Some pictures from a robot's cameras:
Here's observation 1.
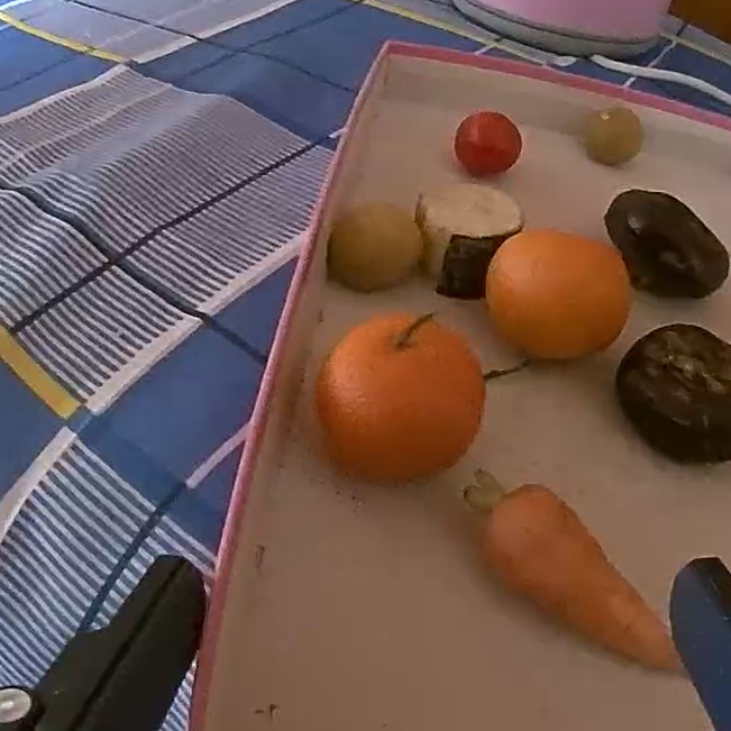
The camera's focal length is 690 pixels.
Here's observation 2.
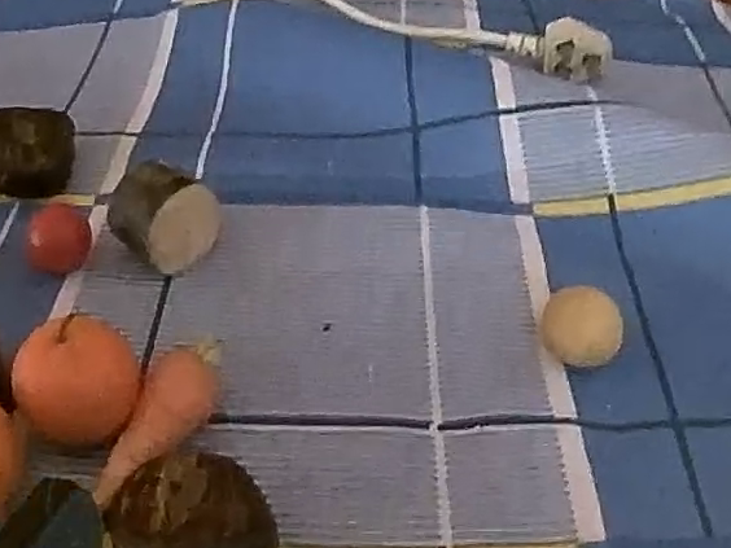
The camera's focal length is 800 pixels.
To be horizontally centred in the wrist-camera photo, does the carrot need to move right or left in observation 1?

Left.

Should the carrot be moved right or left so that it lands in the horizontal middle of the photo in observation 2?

Right.

